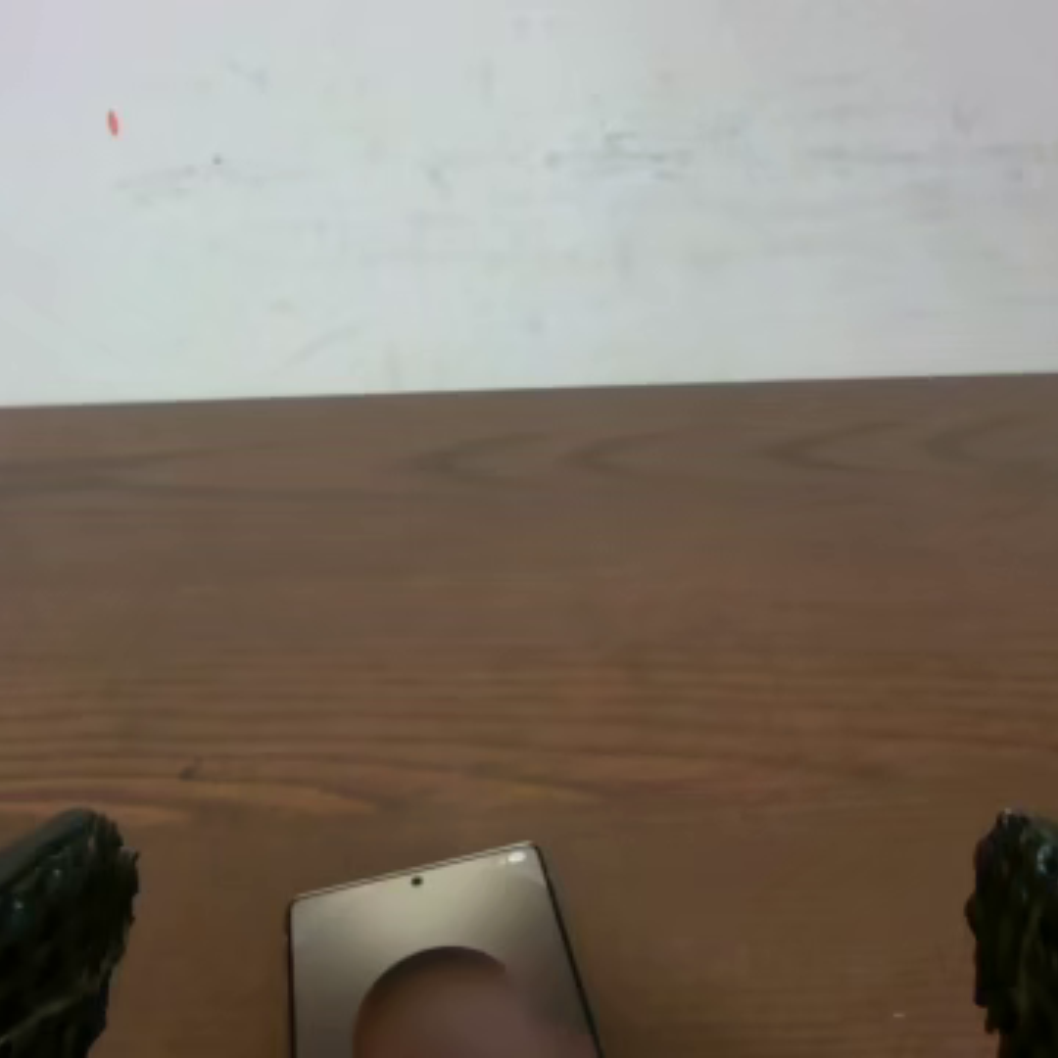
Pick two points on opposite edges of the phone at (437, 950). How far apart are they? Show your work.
True span ≈ 7.9 cm
Opposite edges: (289, 950), (571, 950)
Apparent span = 571 − 289 = 282 px
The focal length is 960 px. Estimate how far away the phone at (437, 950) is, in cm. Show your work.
Distance from the camera = focal length × true span ÷ apparent span = 960 × 7.9 ÷ 282 = 26.9 cm
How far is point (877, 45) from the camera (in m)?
0.526
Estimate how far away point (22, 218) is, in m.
0.535
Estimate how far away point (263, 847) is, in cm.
30.1
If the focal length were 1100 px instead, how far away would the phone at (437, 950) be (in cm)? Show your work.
Distance from the camera = focal length × true span ÷ apparent span = 1100 × 7.9 ÷ 282 = 30.8 cm
